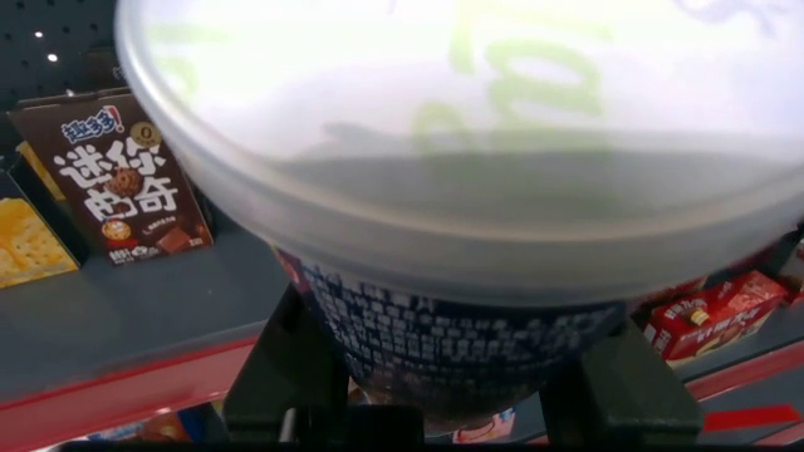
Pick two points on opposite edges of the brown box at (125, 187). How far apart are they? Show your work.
Real span ≈ 14.7 cm
Endpoints: (67, 97), (169, 254)
Span in the image = √((169 - 67)² + (254 - 97)²) = 187 px
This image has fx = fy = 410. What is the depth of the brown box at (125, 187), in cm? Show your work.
Distance from the camera = focal length × real span / span in the image = 410 × 14.7 / 187 = 32.2 cm
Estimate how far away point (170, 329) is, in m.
0.32
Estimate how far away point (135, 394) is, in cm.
29.6
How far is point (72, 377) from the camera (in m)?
0.29
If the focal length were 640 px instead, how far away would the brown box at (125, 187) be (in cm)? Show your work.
Distance from the camera = focal length × real span / span in the image = 640 × 14.7 / 187 = 50.3 cm
